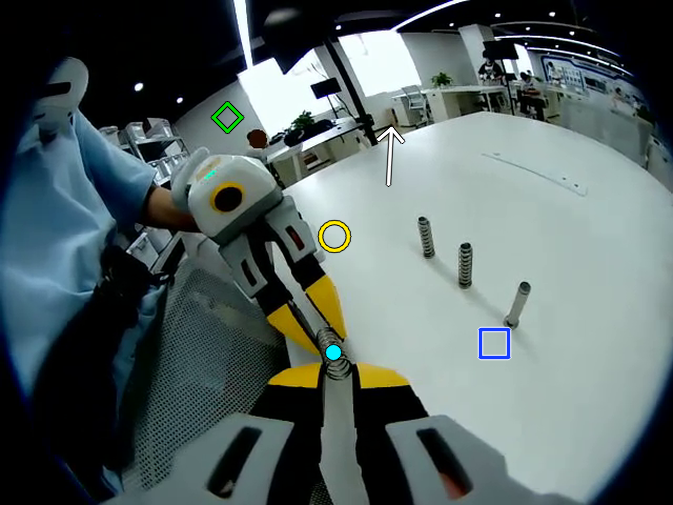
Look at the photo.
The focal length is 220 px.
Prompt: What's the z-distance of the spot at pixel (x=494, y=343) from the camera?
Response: 16.5 centimetres

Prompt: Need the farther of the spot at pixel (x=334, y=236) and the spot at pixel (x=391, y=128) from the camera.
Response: the spot at pixel (x=391, y=128)

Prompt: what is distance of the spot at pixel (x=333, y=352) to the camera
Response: 13.4 centimetres

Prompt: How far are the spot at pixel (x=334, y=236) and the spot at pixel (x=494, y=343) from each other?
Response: 31.6 centimetres

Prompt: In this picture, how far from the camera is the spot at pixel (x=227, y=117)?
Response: 329.2 centimetres

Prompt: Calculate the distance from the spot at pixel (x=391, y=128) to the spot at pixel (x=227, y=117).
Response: 344.0 centimetres

